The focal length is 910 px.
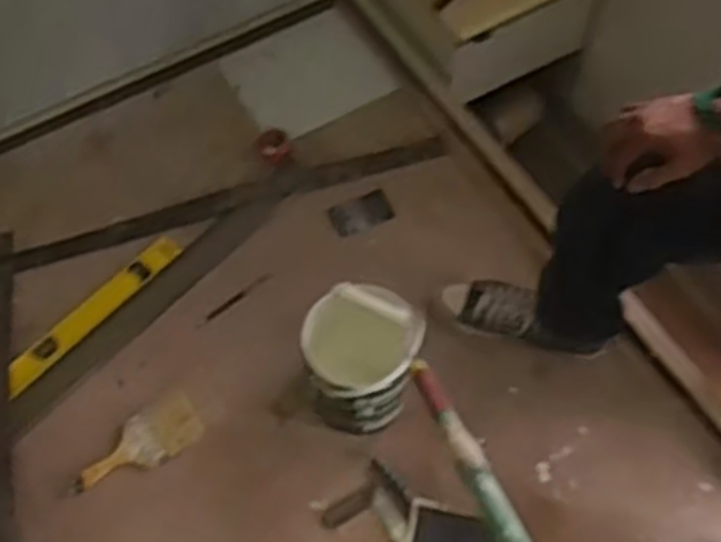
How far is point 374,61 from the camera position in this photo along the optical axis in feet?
6.443

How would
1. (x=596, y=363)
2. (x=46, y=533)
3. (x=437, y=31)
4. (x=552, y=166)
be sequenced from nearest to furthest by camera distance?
(x=46, y=533) < (x=596, y=363) < (x=437, y=31) < (x=552, y=166)

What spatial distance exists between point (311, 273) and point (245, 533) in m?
0.474

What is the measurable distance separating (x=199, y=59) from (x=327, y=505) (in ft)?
3.133

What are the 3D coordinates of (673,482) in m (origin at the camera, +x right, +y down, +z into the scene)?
(0.481, 0.326, 1.506)

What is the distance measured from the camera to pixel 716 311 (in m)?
1.896

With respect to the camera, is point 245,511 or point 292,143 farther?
point 292,143

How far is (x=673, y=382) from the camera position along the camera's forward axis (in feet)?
5.140

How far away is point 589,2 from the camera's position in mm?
1923

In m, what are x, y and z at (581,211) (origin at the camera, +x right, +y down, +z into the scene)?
(0.326, -0.090, 1.403)

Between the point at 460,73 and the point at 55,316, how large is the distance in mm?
933

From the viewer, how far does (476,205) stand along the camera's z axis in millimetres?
1804

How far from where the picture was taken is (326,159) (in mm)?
1813

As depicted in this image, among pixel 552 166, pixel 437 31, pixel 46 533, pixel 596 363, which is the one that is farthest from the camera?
pixel 552 166

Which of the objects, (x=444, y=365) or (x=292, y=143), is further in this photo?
(x=292, y=143)

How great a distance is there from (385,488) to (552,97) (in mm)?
1064

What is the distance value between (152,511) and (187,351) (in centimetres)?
28.3

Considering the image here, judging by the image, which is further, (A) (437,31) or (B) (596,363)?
(A) (437,31)

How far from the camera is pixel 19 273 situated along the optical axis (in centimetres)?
164.8

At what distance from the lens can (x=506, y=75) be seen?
195.8 cm

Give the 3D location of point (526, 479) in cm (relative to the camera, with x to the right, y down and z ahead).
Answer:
(26.4, 33.5, 153.5)

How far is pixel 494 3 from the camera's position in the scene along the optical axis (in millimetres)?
1819

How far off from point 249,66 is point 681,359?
1.025 m
